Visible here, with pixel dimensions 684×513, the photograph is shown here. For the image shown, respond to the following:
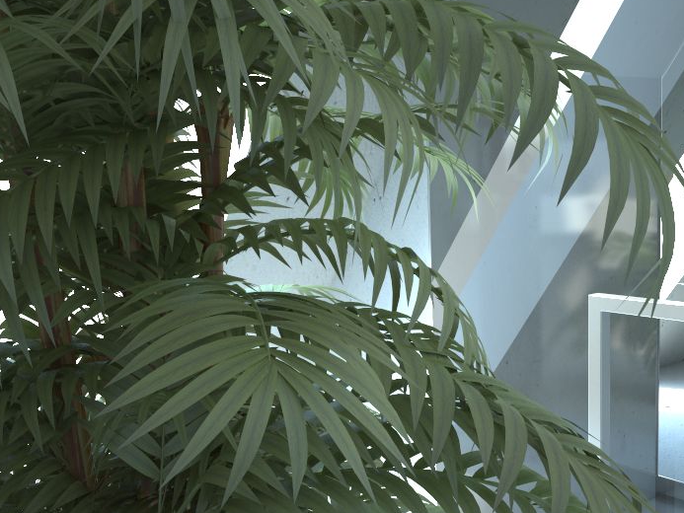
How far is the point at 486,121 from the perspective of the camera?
2.05 meters

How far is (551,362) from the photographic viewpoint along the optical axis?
1962 millimetres

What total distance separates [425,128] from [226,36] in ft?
0.90

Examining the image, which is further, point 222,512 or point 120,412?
point 222,512

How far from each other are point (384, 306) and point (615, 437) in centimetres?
77

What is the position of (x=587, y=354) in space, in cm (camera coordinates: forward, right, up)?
(188, 53, -21)

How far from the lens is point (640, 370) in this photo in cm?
178

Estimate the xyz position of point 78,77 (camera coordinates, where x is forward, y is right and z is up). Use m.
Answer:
(0.70, -0.21, 0.14)

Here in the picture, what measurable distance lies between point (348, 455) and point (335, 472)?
0.73 ft

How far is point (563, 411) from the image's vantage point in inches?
76.7

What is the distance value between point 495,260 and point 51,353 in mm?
1424

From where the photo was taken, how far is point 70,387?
0.73 meters

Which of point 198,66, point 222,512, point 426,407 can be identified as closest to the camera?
point 426,407

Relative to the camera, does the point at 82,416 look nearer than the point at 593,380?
Yes

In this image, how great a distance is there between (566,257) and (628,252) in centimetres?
16

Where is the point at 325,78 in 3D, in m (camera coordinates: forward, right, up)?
(0.52, -0.01, 0.11)

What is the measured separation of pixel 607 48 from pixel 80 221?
1.35 metres

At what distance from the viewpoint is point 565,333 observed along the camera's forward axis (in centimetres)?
192

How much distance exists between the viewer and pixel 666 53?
1677 mm

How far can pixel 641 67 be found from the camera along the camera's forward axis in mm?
1723

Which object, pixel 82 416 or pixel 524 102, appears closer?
pixel 82 416

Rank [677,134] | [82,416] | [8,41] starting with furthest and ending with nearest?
[677,134] > [82,416] > [8,41]

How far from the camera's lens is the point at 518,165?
199cm
